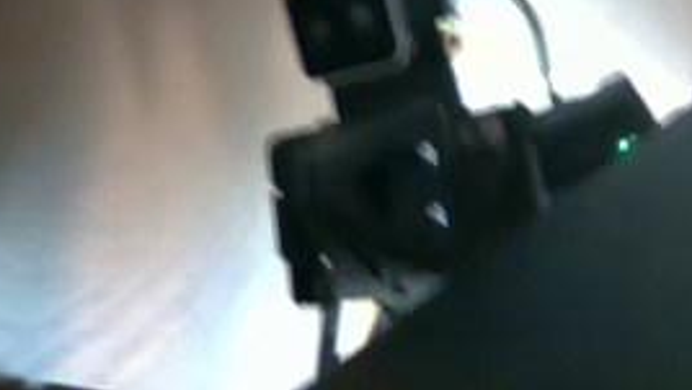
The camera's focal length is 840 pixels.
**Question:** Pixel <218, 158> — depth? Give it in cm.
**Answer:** Roughly 49.6 cm

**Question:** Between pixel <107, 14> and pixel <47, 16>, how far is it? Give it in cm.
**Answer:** Roughly 4.5 cm

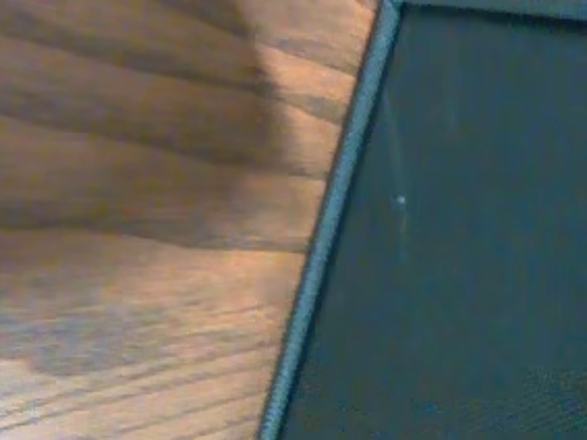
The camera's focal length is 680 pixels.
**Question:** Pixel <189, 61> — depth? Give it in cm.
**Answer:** Roughly 10.7 cm

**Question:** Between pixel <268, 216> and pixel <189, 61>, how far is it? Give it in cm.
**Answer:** Roughly 3.2 cm

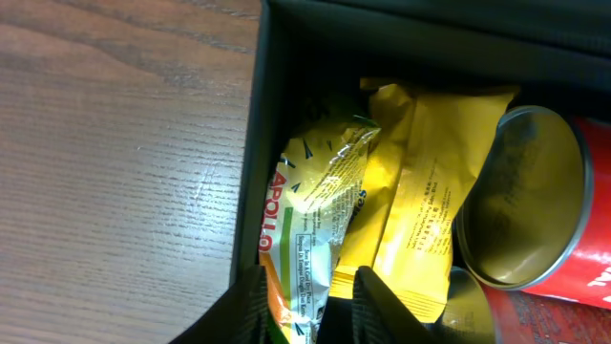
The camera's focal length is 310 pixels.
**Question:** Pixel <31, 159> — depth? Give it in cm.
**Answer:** Roughly 16.0 cm

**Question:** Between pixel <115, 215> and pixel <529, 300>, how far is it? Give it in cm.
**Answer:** Roughly 19.8 cm

